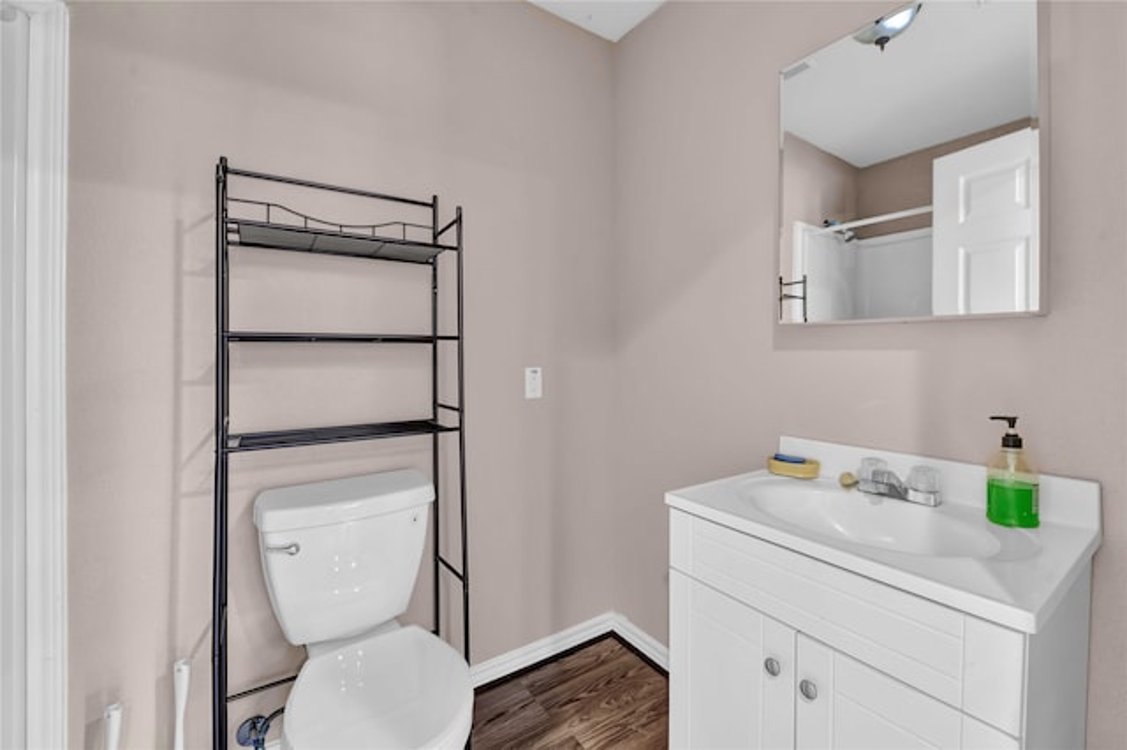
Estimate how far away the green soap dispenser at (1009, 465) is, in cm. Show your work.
Endpoints: (1013, 415), (1012, 527)
Real size ≈ 22.5 cm
Size in pixels = √((1013 − 1012)² + (527 − 415)²) = 112 px
Focal length ≈ 510 px
Depth = focal length × real size ÷ size in pixels = 510 × 22.5 ÷ 112 = 102.5 cm
